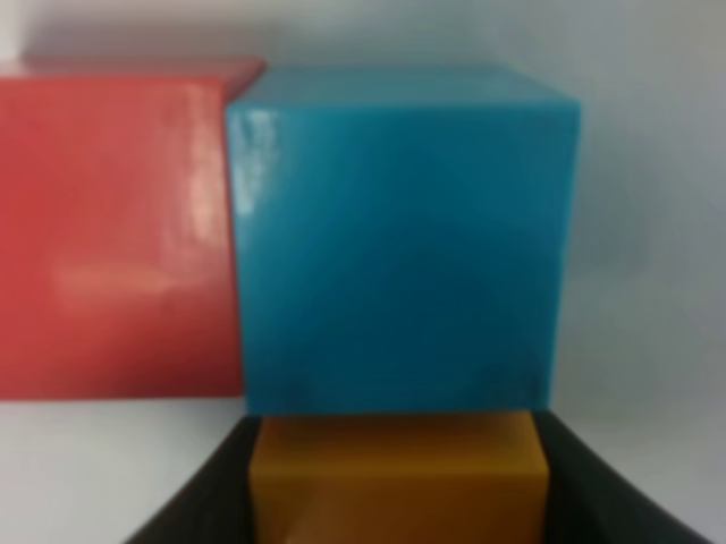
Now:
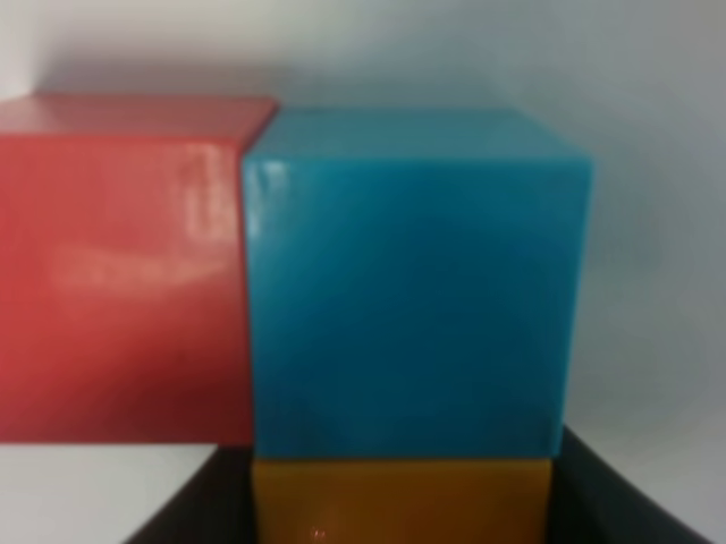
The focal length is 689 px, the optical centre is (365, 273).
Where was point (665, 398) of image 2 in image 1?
[666, 369]
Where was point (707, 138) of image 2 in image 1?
[695, 105]
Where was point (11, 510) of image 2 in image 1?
[20, 504]
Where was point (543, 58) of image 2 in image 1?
[530, 31]
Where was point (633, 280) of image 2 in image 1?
[628, 251]
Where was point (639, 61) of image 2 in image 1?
[624, 31]
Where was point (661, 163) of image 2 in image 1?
[651, 132]
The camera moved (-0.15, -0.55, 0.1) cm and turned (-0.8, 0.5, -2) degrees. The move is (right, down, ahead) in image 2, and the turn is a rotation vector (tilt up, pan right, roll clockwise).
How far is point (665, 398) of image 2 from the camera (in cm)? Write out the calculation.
Match in image 1: (666, 369)
Lens distortion: small
With the camera's turn undone = (666, 369) rotated by (0.8, -0.5, 2) degrees = (655, 369)
Disparity in y = 369 − 398 = -29 px
Pixels from centre = 369 − 273 = 96 px
Depth = (focal length × move down − pixels from centre × move ahead) ÷ disparity = (689 × (-0.55) − 96 × 0.1) ÷ (-29) = (-378.95 − 9.6) ÷ (-29) = -388.55 ÷ (-29) = 13.4 cm
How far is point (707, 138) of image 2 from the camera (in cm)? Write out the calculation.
Match in image 1: (695, 105)
Lens distortion: small
With the camera's turn undone = (695, 105) rotated by (0.8, -0.5, 2) degrees = (695, 107)
Disparity in y = 107 − 138 = -31 px
Pixels from centre = 107 − 273 = -166 px
Depth = (focal length × move down − pixels from centre × move ahead) ÷ disparity = (689 × (-0.55) − (-166) × 0.1) ÷ (-31) = (-378.95 − (-16.6)) ÷ (-31) = -362.35 ÷ (-31) = 11.7 cm
